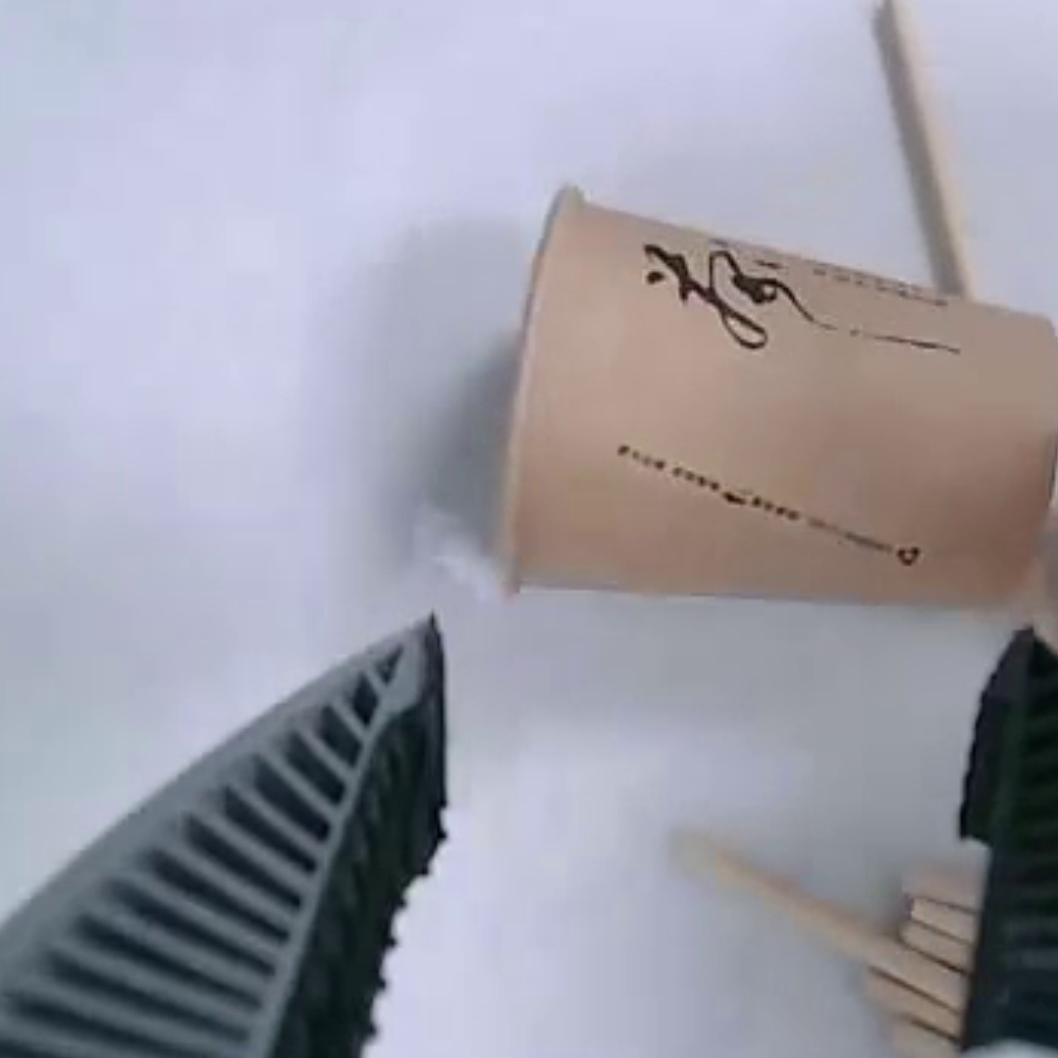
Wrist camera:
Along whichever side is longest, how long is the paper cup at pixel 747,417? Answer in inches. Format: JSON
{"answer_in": 3.2}

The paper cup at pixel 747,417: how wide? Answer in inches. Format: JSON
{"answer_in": 2.1}

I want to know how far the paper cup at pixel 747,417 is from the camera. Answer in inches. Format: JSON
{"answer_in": 8.0}

